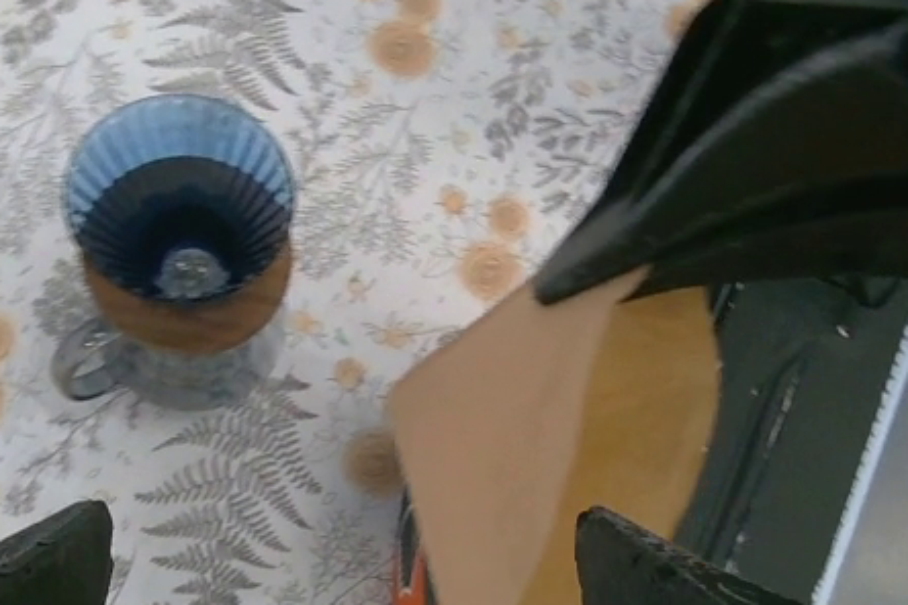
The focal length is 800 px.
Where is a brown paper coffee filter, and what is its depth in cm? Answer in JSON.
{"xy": [561, 409], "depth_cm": 19.2}
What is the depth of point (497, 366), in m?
0.223
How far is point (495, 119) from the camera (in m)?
0.543
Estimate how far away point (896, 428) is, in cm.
52.3
